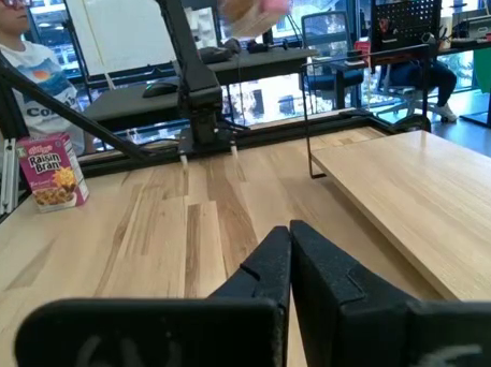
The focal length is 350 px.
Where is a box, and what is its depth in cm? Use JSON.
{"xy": [48, 161], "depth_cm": 56.6}
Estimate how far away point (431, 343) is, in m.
0.036
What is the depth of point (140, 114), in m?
1.054
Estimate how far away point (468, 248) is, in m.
0.293
